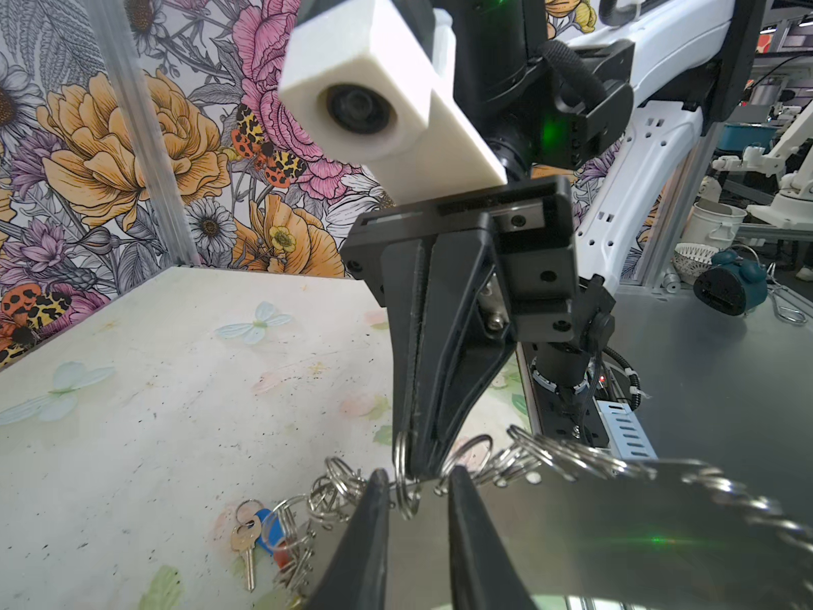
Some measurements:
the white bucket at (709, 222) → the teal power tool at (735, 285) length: 223 millimetres
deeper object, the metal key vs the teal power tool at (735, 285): the teal power tool
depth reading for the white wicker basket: 668 millimetres
